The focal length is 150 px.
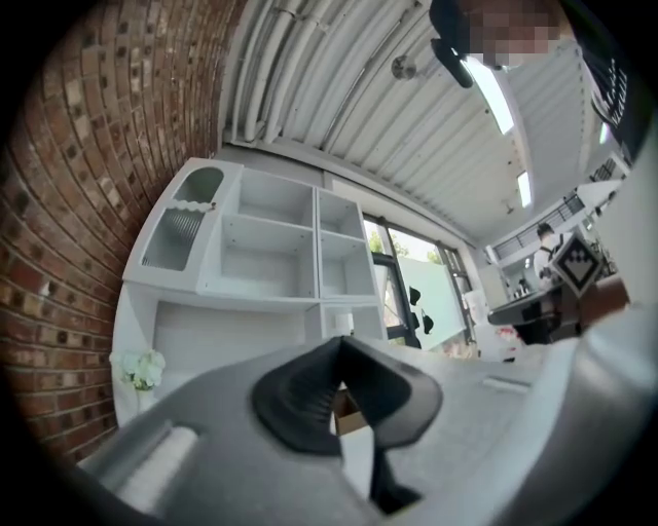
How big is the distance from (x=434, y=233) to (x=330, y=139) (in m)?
2.254

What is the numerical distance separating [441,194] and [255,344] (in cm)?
283.5

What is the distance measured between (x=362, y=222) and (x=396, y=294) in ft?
3.605

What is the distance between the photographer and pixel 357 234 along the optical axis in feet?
2.824

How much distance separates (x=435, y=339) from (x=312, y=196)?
6.860ft

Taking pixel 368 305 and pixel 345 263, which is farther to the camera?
pixel 345 263

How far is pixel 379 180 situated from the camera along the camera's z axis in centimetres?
173.6

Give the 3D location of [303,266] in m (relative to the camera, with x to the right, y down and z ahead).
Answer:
(-0.143, 0.028, 0.701)

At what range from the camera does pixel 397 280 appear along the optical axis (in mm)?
1637

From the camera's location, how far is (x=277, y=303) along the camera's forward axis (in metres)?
0.502

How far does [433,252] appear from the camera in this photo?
2.524 metres

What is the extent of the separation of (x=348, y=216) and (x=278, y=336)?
79.7 cm

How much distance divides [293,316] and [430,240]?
9.121ft

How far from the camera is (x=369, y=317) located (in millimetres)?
679

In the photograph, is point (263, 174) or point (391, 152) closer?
point (263, 174)

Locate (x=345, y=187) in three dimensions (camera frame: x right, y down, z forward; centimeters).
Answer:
(11.8, -79.1, 158.1)

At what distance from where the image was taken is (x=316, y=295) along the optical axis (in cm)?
54.6

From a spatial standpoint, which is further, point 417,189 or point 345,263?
point 417,189

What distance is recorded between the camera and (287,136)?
1.260 meters

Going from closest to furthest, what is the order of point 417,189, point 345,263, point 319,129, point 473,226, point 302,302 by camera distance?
point 302,302 → point 345,263 → point 319,129 → point 417,189 → point 473,226

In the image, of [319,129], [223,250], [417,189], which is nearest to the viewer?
[223,250]

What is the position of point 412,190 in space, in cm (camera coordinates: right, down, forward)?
(110.9, -100.1, 197.0)

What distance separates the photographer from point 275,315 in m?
0.679
